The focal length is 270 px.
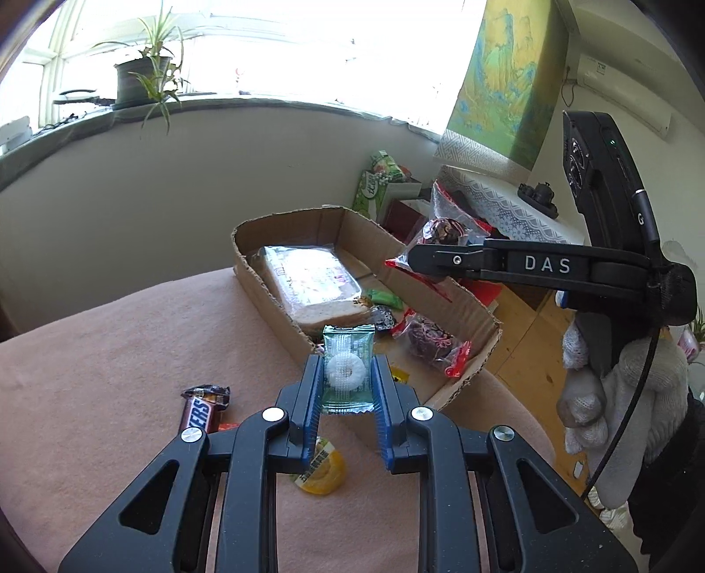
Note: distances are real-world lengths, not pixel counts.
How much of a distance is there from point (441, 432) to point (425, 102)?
7.433 feet

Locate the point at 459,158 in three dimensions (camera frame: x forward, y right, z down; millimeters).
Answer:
(1048, 509, -610)

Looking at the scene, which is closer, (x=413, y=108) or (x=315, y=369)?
(x=315, y=369)

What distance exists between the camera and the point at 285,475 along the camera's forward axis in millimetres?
158

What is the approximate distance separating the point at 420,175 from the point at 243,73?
983 millimetres

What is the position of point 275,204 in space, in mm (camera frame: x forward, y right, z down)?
(719, -204, -250)

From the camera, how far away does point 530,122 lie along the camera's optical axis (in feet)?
3.970

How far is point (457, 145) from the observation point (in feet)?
3.197

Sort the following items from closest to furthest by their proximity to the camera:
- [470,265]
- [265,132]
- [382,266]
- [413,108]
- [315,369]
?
[315,369]
[470,265]
[382,266]
[265,132]
[413,108]

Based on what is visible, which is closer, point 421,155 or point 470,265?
point 470,265

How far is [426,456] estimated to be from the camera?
0.216 feet

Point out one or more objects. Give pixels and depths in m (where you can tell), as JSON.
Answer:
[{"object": "green-and-clear mint packet", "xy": [348, 370]}, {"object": "round yellow jelly cup", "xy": [321, 470], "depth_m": 0.155}, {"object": "cardboard box", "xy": [481, 309], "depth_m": 0.257}]

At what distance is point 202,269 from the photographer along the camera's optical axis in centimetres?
68.5

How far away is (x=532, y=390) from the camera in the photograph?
1.959 ft

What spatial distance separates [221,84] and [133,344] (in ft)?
4.112

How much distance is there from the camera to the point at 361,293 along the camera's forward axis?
26.1 cm

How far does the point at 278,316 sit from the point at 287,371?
5.3cm

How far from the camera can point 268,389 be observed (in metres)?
0.208
